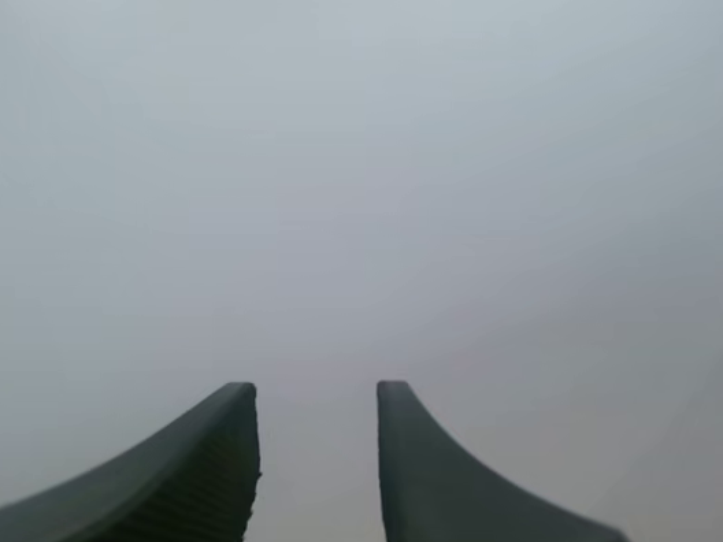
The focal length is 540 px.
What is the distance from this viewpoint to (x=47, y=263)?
19.35 inches

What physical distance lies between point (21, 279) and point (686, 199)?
0.596 metres

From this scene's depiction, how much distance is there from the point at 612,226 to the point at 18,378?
21.74 inches

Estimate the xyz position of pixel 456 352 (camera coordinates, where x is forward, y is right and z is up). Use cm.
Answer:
(46.2, 8.3, -7.1)

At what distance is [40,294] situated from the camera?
1.624 ft

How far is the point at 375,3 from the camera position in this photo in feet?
1.476

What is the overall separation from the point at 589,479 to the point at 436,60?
0.397 metres

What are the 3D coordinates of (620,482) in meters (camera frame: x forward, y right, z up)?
(0.476, 0.236, -0.193)

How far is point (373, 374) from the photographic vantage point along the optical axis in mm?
467

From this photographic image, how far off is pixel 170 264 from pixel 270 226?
98 mm

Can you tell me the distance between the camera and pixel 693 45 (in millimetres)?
433

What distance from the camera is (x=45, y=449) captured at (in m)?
0.499

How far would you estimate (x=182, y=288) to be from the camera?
478mm

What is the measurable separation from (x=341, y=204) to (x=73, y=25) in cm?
29.3

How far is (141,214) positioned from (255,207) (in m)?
0.104

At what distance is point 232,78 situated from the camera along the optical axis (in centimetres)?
46.7

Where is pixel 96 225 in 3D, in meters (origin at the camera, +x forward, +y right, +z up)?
(0.484, -0.239, 0.041)

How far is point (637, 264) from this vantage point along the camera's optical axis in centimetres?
45.0
